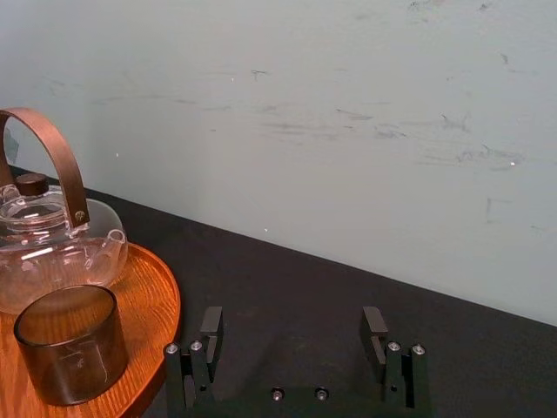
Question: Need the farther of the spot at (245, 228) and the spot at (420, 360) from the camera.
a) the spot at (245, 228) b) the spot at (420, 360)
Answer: a

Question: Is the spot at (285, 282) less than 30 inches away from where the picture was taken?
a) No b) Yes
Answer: b

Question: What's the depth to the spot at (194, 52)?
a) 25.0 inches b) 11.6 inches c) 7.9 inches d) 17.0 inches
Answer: d

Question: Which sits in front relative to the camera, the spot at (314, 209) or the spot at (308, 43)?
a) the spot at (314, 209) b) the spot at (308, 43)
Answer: b

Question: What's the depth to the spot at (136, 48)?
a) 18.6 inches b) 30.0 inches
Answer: a

